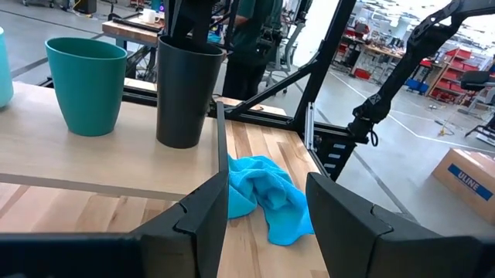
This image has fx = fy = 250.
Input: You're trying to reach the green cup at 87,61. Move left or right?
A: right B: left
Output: B
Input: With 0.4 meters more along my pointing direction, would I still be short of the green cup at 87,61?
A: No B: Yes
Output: A
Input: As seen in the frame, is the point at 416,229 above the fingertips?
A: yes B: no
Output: B
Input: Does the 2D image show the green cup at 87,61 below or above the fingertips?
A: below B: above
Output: B
